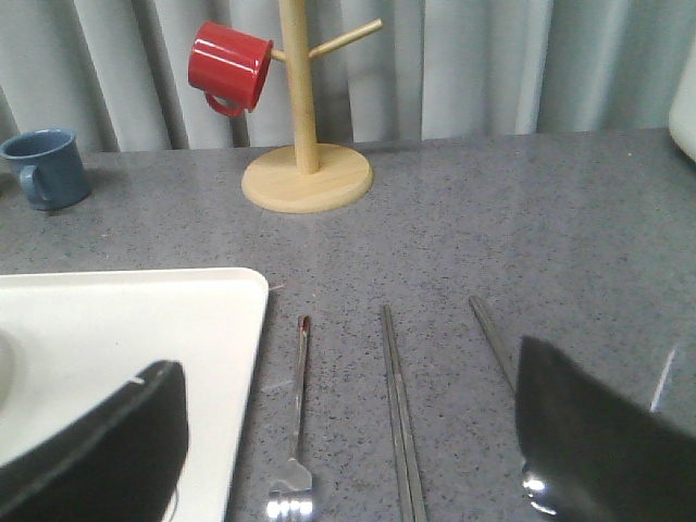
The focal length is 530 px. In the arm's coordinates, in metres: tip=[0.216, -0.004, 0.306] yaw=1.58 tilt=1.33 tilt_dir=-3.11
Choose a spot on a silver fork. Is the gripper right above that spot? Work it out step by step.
Silver fork: at (290, 502)
Going straight down, the gripper lands: below the picture
Offset right in the picture ≈ -0.054 m
Offset up in the picture ≈ 0.093 m
Picture right, in the arm's axes = (cos(yaw), sin(yaw)) = (cos(1.58), sin(1.58)) = (-0.009, 1.000)
Picture up, in the arm's axes = (-sin(yaw), cos(yaw)) = (-1.000, -0.009)
Move = offset right × picture right + offset up × picture up = -0.054 × (-0.009, 1.000) + 0.093 × (-1.000, -0.009) = (-0.093, -0.055) m
New position = tip + move = (0.216, -0.004) + (-0.093, -0.055) = (0.123, -0.059) m
Length of the move = √((-0.093)² + (-0.055)²) = 0.108 m
Lined up (within 0.02 m)? 0.108 ≥ 0.02, so no
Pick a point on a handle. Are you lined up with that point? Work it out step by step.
Handle: at (302, 323)
Going straight down, the gripper lands: below the picture
Offset right in the picture ≈ -0.057 m
Offset up in the picture ≈ 0.237 m
Picture right, in the arm's axes = (cos(yaw), sin(yaw)) = (cos(1.58), sin(1.58)) = (-0.009, 1.000)
Picture up, in the arm's axes = (-sin(yaw), cos(yaw)) = (-1.000, -0.009)
Move = offset right × picture right + offset up × picture up = -0.057 × (-0.009, 1.000) + 0.237 × (-1.000, -0.009) = (-0.236, -0.059) m
New position = tip + move = (0.216, -0.004) + (-0.236, -0.059) = (-0.020, -0.063) m
Length of the move = √((-0.236)² + (-0.059)²) = 0.243 m
Lined up (within 0.02 m)? 0.243 ≥ 0.02, so no
